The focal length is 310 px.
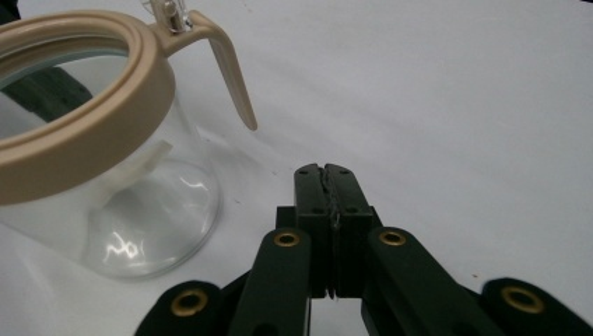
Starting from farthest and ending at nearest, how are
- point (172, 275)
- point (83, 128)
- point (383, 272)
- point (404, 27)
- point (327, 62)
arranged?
point (404, 27) > point (327, 62) > point (172, 275) > point (83, 128) > point (383, 272)

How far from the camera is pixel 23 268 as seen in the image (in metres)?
0.15

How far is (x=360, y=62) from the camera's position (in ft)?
0.79

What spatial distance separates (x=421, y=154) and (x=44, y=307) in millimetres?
211

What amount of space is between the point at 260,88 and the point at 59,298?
0.17 metres

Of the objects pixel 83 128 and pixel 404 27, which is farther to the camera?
pixel 404 27

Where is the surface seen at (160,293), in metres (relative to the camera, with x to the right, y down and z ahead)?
(-0.064, 0.059, 0.142)

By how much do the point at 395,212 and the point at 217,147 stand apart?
4.46 inches

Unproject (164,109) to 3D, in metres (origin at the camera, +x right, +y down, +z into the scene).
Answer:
(-0.047, -0.021, 0.109)

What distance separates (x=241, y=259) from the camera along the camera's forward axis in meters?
0.15

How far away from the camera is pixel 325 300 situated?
0.14 metres

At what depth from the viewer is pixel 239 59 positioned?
0.25m

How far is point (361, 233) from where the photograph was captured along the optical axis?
0.08 meters

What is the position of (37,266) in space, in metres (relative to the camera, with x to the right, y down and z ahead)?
(-0.131, 0.050, 0.152)

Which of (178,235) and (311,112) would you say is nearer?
(178,235)

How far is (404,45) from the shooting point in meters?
0.25

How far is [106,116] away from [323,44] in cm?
20.3

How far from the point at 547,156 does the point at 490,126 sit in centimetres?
3.5

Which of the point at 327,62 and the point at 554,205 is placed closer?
the point at 554,205

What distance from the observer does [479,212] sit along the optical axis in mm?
160

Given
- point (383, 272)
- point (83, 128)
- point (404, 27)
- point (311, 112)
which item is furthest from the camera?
point (404, 27)

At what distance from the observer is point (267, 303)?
0.170ft
